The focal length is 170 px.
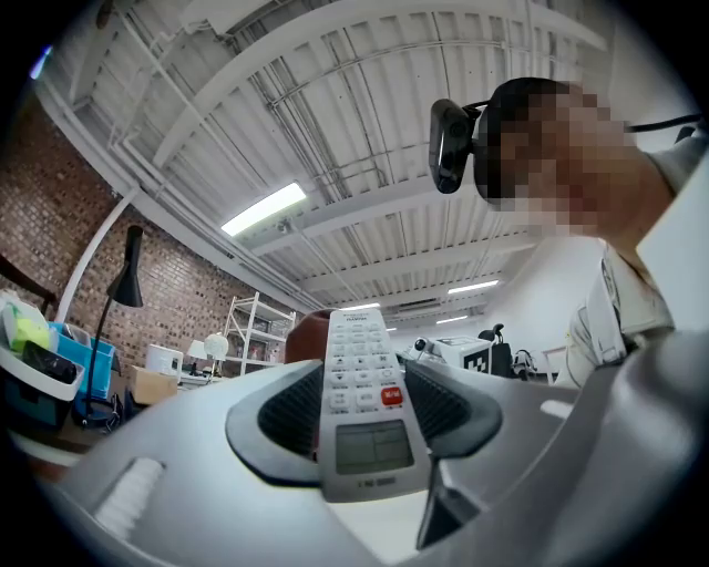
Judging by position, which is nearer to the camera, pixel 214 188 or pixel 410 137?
pixel 410 137

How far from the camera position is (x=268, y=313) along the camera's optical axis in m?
2.623

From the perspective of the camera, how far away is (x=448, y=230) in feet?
8.666

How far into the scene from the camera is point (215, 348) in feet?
2.225

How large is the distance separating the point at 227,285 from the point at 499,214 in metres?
4.698

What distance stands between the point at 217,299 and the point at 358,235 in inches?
97.22

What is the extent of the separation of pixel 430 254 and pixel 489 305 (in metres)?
3.669

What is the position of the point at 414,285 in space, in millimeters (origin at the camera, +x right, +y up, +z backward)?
(1483, -144, -4271)

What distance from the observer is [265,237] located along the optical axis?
2.355 meters

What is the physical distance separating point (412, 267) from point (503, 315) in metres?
3.575

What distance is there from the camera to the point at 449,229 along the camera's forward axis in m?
2.618

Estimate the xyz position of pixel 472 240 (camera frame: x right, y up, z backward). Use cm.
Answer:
(221.6, 75.6, -285.5)

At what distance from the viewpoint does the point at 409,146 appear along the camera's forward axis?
5.001ft

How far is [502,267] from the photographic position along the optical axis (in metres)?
3.681

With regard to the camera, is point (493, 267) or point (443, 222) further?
point (493, 267)

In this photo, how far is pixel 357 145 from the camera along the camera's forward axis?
4.994 feet

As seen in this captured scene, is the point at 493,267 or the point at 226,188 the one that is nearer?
the point at 226,188
